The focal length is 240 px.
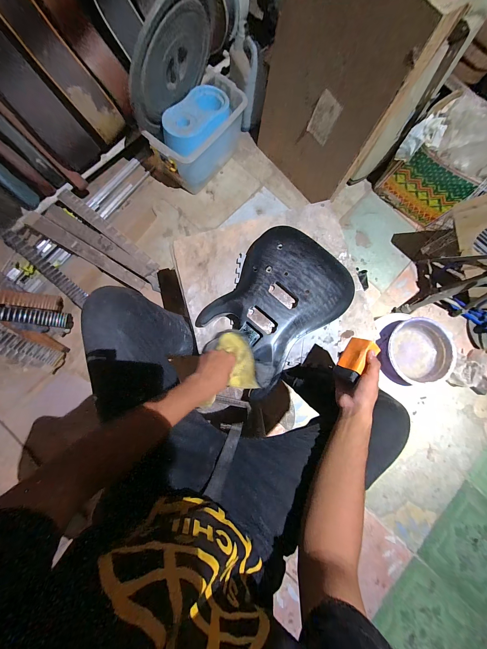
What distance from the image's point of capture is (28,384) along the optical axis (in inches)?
37.11

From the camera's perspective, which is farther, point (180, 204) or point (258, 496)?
point (180, 204)

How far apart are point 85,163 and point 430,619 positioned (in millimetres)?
2301

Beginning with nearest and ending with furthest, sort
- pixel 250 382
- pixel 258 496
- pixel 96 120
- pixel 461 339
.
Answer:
pixel 258 496, pixel 250 382, pixel 96 120, pixel 461 339

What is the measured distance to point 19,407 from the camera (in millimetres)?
929

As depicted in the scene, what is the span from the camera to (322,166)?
0.989 meters

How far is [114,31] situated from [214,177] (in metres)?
0.542

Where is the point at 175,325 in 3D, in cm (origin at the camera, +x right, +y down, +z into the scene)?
(-17.3, 0.2, 59.6)

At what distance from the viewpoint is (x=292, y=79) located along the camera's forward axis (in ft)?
2.874

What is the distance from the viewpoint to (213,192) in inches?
44.88

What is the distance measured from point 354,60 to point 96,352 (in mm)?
1074

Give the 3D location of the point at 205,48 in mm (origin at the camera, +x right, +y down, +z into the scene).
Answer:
(-142, -1025, 874)

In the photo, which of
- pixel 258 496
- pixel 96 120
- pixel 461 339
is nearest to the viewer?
pixel 258 496

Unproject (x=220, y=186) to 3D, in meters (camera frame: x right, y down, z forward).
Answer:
(-0.114, -0.670, 1.143)

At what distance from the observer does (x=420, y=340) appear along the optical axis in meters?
0.741

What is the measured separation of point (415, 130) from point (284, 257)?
32.85 inches

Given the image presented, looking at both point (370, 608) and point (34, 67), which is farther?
point (370, 608)

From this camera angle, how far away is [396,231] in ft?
3.870

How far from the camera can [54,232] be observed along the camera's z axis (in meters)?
0.957

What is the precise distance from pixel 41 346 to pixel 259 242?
2.838ft

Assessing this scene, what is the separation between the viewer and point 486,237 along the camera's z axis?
0.888m

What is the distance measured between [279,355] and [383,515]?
928 millimetres

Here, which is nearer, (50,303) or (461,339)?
(50,303)
